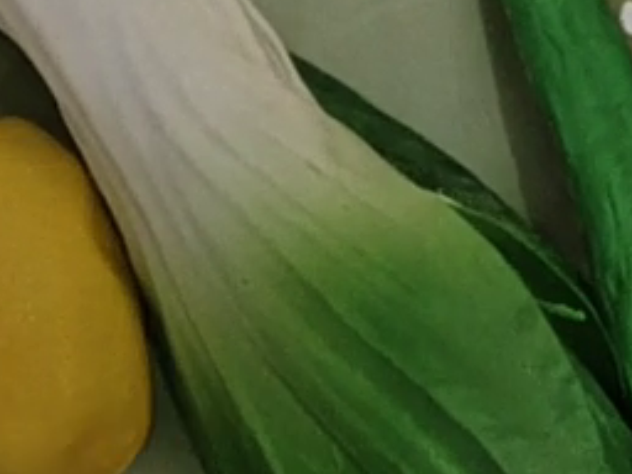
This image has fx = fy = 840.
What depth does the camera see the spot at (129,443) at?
16.1 cm.

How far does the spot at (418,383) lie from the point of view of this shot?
15.0 cm.

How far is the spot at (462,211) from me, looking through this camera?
16.2 cm.

